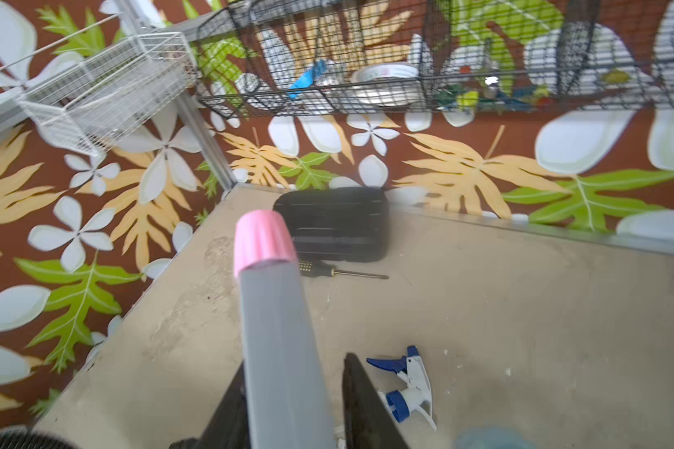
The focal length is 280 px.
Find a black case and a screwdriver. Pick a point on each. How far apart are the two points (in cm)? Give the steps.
Black case: at (336, 221), depth ≈ 52.3 cm
Screwdriver: at (312, 267), depth ≈ 53.1 cm
Gap in the image plane ≈ 9.5 cm
Depth gap = 53.1 − 52.3 = 0.8 cm
Straight-line distance = √(gap in the image plane² + depth gap²) = √(9.5² + 0.8²) = 9.5 cm
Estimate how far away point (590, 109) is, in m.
0.35
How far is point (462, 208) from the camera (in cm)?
54.8
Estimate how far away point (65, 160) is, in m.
0.55
